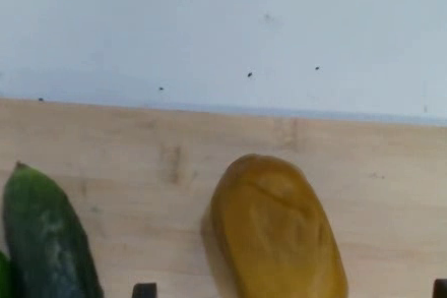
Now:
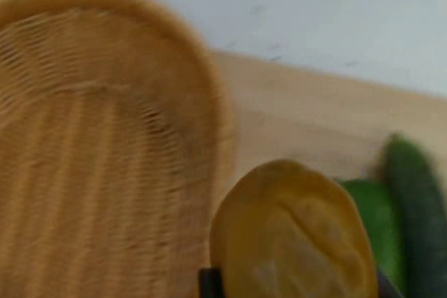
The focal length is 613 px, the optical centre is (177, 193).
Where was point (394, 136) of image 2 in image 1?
[17, 166]
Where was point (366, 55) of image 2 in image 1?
[6, 62]
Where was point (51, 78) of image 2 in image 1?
out of view
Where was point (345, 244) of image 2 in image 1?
moved
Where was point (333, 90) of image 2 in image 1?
out of view
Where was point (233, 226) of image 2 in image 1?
moved
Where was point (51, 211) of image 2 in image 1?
out of view
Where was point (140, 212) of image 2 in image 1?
out of view
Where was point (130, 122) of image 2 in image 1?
out of view
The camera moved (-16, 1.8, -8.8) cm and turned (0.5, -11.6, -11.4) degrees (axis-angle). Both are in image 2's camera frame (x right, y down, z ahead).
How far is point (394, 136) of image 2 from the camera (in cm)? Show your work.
Same point in image 1: (17, 166)
Lens distortion: small
Corrected for the turn = (17, 166) rotated by (-0.5, 11.6, 11.4) degrees = (151, 154)
Parallax in x = 151 - 394 = -243 px
Pixels from centre = 151 - 177 = -26 px
Depth = (focal length · move right - pixels from centre · move ahead) / parallax = (613 · (-16) - (-26) · (-8.8)) / (-243) = (-9808 - 228.8) / (-243) = -10036.8 / (-243) = 41.3 cm
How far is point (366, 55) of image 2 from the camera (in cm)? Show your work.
Same point in image 1: (6, 62)
Lens distortion: small
Corrected for the turn = (6, 62) rotated by (-0.5, 11.6, 11.4) degrees = (161, 53)
Parallax in x = 161 - 366 = -205 px
Pixels from centre = 161 - 177 = -16 px
Depth = (focal length · move right - pixels from centre · move ahead) / parallax = (613 · (-16) - (-16) · (-8.8)) / (-205) = (-9808 - 140.8) / (-205) = -9948.8 / (-205) = 48.5 cm
